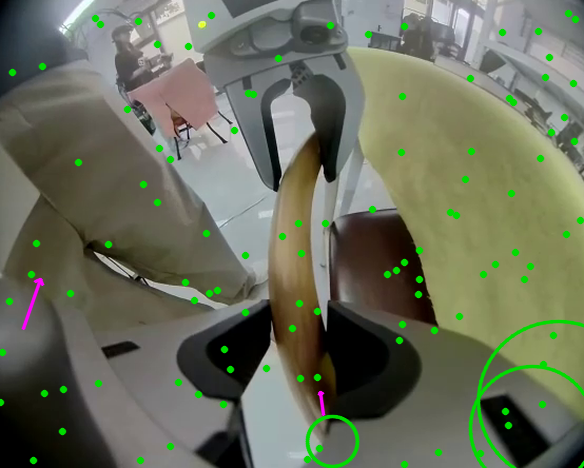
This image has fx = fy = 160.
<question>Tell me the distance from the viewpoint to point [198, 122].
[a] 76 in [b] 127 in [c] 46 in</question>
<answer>[c] 46 in</answer>
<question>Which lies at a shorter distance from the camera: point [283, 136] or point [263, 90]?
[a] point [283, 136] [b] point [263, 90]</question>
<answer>[b] point [263, 90]</answer>
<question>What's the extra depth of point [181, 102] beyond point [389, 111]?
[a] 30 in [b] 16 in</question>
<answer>[a] 30 in</answer>
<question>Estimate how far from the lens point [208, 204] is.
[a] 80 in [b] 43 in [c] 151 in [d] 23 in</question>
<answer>[b] 43 in</answer>
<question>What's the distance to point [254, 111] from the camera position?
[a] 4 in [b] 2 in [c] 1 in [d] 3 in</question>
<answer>[a] 4 in</answer>
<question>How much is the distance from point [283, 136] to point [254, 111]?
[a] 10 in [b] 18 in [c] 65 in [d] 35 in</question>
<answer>[c] 65 in</answer>
